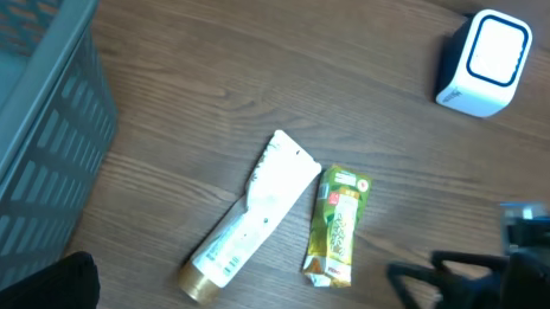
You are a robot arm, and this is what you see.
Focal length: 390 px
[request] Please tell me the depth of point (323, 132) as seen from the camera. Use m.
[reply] 0.511
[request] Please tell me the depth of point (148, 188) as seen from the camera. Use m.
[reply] 0.466
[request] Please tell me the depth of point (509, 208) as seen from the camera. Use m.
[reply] 0.292
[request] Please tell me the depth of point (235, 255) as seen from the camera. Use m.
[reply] 0.422
